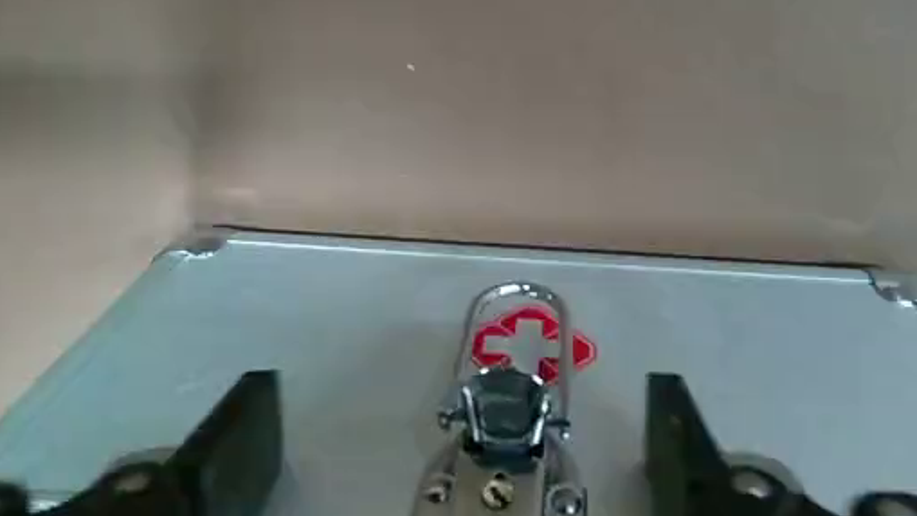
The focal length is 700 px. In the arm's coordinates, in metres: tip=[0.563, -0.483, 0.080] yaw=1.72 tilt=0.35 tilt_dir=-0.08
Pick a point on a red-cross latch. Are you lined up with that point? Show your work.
Red-cross latch: at (510, 396)
Spot straight below the gripper: (467, 392)
Error right in the picture ≈ 0.011 m
Error up in the picture ≈ 0.013 m
Picture right, in the arm's axes = (cos(yaw), sin(yaw)) = (cos(1.72), sin(1.72)) = (-0.149, 0.989)
Picture up, in the arm's axes = (-sin(yaw), cos(yaw)) = (-0.989, -0.149)
Move = error right × picture right + error up × picture up = 0.011 × (-0.149, 0.989) + 0.013 × (-0.989, -0.149) = (-0.014, 0.009) m
Goal = tip + move = (0.563, -0.483) + (-0.014, 0.009) = (0.549, -0.474) m
Length of the move = √((-0.014)² + 0.009²) = 0.017 m
Lined up (within 0.02 m)? 0.017 < 0.02, so yes
